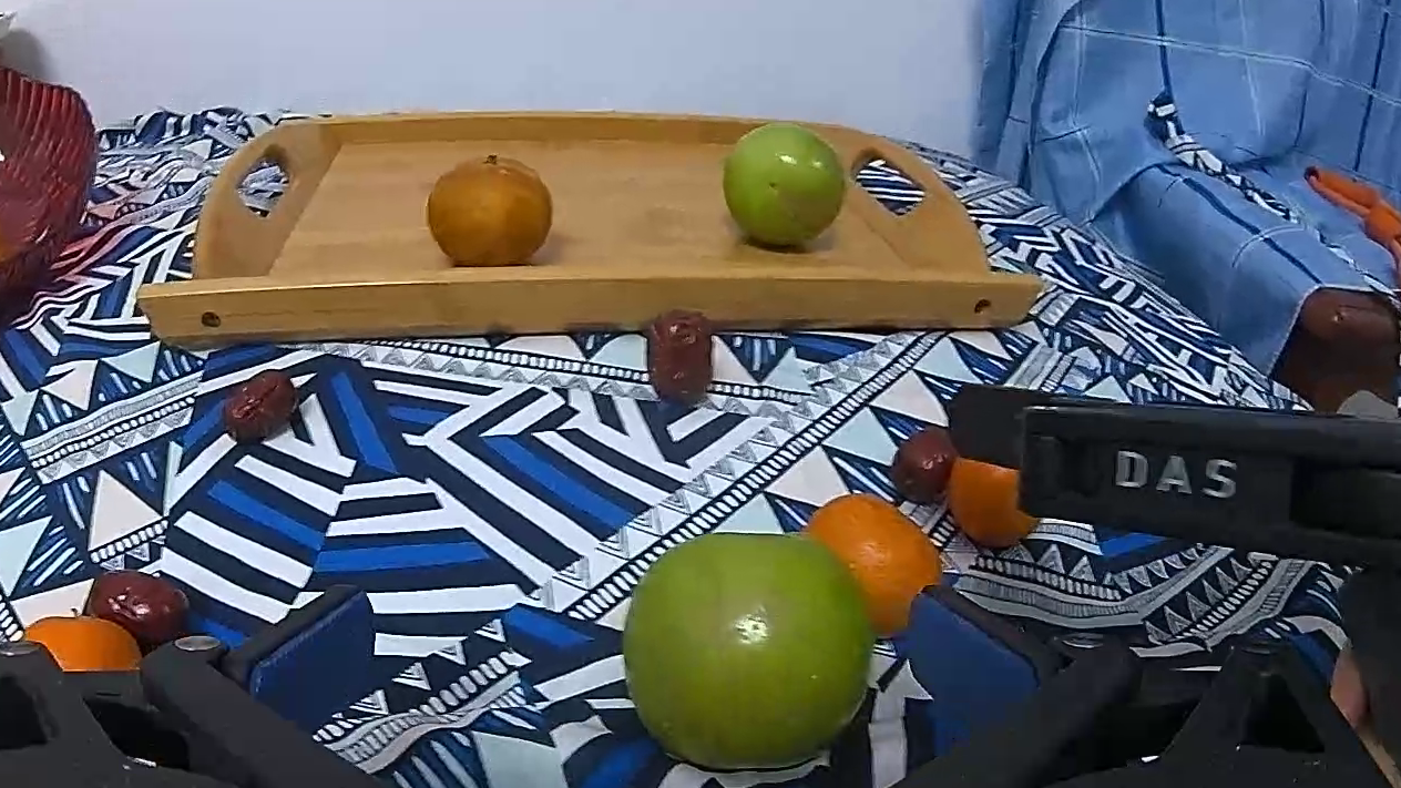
> Turned upside down by a half turn, would the image show the red bowl @ column 24, row 136 in its left half?
No
> If the left and right halves of the photo were swapped, would the part of the wooden tray @ column 386, row 307 end up in the right half?
Yes
